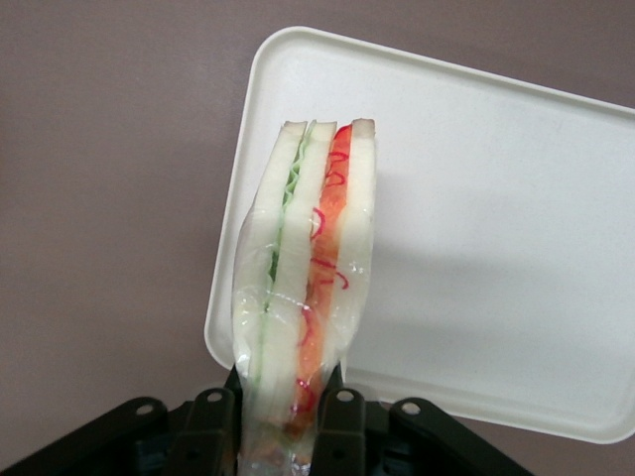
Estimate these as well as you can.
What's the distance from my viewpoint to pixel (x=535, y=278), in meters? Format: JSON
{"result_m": 0.311}
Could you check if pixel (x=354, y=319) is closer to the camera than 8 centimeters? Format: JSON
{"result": false}
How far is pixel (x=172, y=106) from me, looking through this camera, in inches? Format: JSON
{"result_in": 11.2}
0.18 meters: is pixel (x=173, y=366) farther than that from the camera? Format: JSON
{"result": true}
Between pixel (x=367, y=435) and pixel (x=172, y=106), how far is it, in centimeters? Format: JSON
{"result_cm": 26.8}
